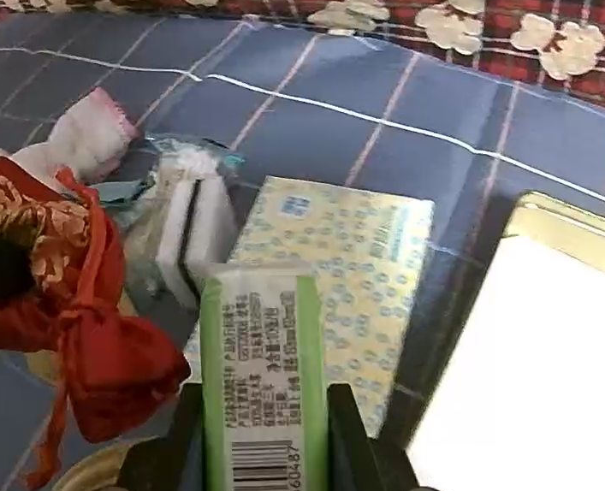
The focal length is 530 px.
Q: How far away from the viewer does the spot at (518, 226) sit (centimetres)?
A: Approximately 28.4 cm
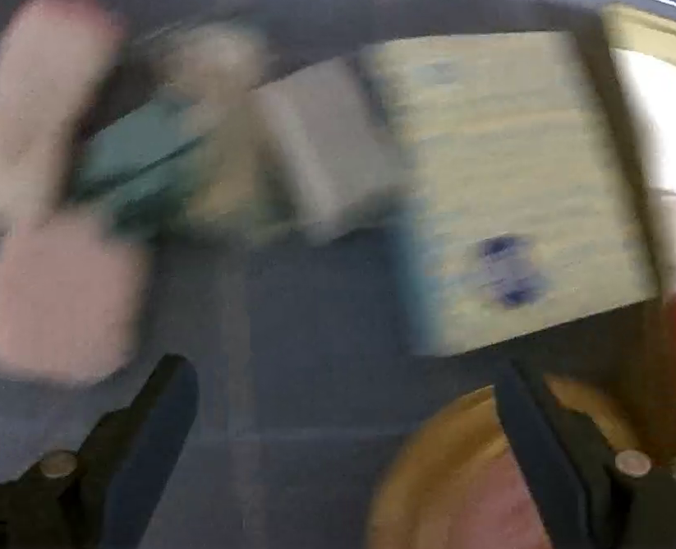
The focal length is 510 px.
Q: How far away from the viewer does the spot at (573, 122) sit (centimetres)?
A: Approximately 19.2 cm
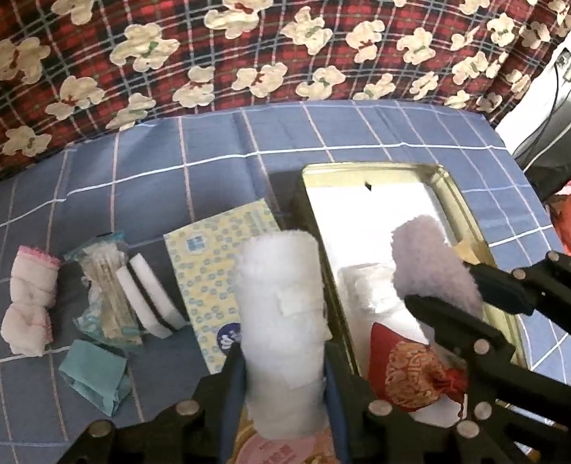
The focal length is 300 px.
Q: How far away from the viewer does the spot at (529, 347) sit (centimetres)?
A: Approximately 27.1 cm
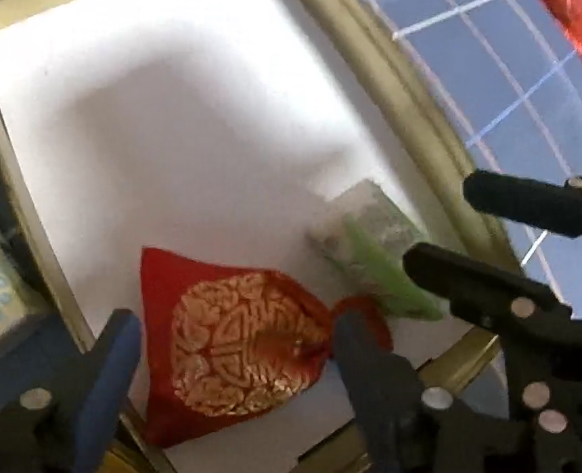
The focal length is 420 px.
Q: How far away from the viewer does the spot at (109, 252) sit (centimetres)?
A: Approximately 17.7 cm
